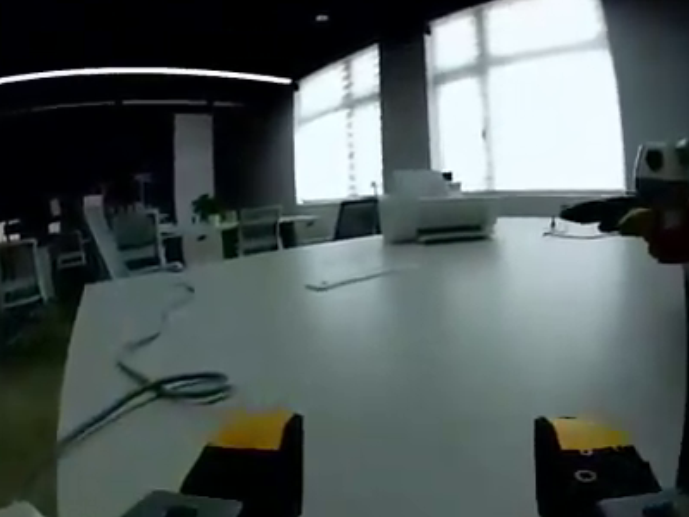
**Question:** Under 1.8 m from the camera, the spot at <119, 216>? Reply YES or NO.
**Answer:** NO

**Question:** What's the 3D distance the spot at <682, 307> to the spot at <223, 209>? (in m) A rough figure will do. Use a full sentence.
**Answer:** The straight-line distance between the spot at <682, 307> and the spot at <223, 209> is 3.9 m.

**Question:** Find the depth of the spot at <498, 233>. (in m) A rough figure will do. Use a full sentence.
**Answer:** Relative to the camera, the spot at <498, 233> sits at a depth of 1.4 m.

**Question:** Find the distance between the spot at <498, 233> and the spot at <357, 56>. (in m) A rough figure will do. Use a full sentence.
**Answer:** A straight line from the spot at <498, 233> to the spot at <357, 56> would be 3.3 m long.

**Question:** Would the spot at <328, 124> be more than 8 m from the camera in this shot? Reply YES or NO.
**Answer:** NO

